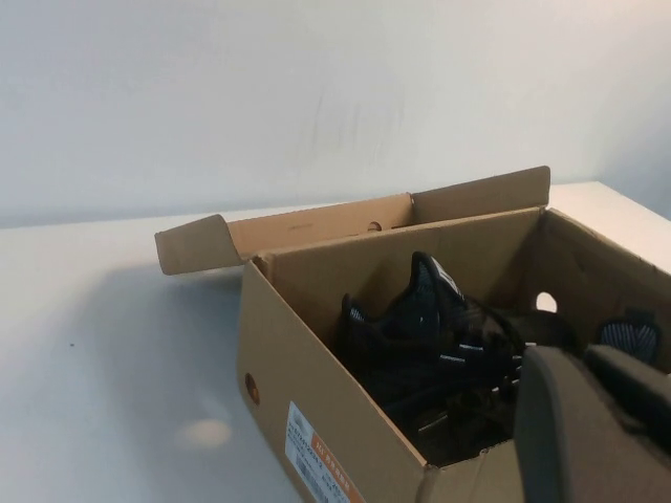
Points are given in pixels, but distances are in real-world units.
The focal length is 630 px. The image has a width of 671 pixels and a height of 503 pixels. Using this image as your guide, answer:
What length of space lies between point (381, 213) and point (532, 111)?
1.054 feet

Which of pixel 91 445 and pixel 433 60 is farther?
pixel 433 60

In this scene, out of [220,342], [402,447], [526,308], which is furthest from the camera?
[526,308]

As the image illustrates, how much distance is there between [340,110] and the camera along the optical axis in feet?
2.652

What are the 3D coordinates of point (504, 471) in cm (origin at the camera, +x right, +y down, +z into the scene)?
(8.9, 10.5, 32.8)

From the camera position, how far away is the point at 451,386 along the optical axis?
494 millimetres

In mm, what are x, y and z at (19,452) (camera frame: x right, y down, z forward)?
(-218, 130, 446)

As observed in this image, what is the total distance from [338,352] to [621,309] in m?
0.268

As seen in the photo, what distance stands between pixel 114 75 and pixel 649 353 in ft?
1.881

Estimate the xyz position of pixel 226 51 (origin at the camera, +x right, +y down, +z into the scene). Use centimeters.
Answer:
(-11.7, -23.9, 71.3)

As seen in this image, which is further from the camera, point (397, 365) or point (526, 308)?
point (526, 308)

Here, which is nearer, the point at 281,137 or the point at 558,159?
the point at 281,137

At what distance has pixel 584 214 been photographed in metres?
0.940

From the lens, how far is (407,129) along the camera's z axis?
0.861m

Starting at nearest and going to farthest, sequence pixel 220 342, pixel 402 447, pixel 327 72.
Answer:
pixel 402 447 → pixel 220 342 → pixel 327 72

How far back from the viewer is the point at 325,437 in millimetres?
394

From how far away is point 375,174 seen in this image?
879 millimetres

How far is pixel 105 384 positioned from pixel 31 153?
12.23 inches

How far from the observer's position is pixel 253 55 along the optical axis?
0.727 meters

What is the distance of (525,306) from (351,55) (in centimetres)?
36.6

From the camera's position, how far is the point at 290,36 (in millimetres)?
733

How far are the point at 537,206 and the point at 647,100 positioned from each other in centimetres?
52.7

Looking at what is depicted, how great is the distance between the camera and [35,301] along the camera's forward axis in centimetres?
59.8
